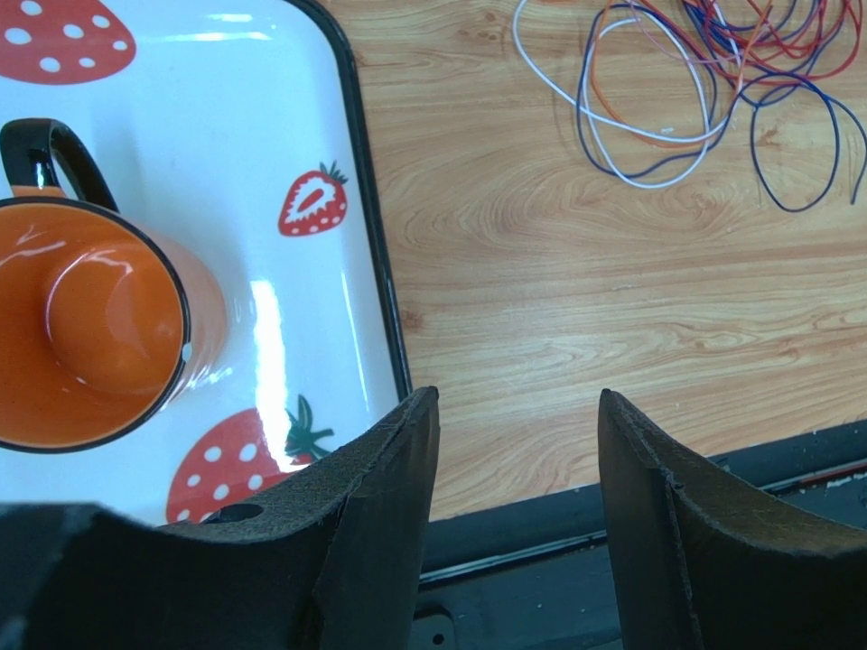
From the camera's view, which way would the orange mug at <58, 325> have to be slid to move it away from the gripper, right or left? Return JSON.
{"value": "left"}
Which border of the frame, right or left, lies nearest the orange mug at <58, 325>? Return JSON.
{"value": "left"}
